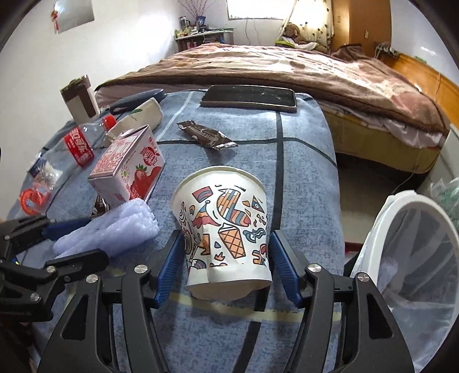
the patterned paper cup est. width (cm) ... 5.0
